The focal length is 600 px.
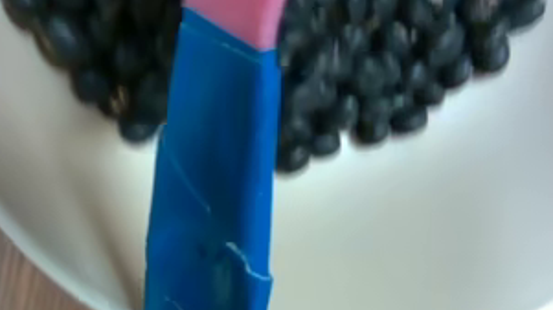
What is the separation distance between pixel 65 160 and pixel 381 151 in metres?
0.09

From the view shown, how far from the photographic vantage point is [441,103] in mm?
164

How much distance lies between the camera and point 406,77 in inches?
6.10

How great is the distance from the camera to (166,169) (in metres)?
0.08

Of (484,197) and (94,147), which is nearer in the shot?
(94,147)

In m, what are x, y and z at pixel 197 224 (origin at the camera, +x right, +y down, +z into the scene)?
(-0.010, 0.009, 0.073)

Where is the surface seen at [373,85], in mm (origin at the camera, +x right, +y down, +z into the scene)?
(22, -16, 149)

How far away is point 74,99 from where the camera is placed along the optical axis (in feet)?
0.38

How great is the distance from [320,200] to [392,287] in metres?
0.03

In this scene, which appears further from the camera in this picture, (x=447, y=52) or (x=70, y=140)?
(x=447, y=52)

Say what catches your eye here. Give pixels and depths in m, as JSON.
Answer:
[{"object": "blue taped handle", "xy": [214, 202], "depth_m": 0.071}, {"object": "beans", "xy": [399, 65], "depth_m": 0.152}, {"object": "bowl", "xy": [491, 239], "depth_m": 0.138}]

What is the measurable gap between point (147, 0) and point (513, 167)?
0.09m

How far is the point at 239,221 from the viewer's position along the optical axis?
6.8cm

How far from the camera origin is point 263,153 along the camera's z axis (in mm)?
67

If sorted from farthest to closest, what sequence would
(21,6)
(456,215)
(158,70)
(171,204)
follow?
(456,215), (158,70), (21,6), (171,204)

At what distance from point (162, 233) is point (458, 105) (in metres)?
0.11

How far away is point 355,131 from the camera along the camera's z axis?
0.526 ft

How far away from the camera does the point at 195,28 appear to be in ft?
0.24
